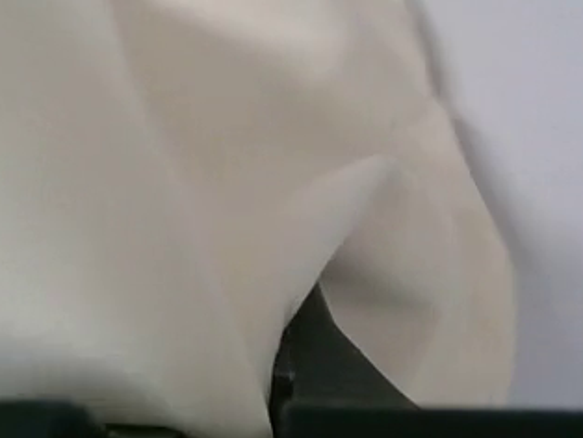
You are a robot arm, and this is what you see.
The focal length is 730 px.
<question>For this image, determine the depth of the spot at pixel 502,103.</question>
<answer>28.4cm</answer>
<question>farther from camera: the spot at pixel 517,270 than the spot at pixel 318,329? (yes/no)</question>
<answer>yes</answer>
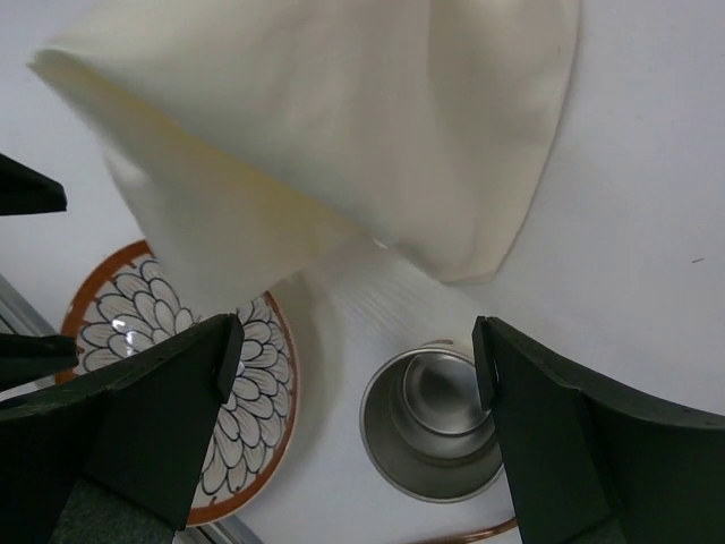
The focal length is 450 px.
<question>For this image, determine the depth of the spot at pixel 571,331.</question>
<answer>27.7cm</answer>
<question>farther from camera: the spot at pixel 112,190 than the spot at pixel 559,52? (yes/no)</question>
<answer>yes</answer>
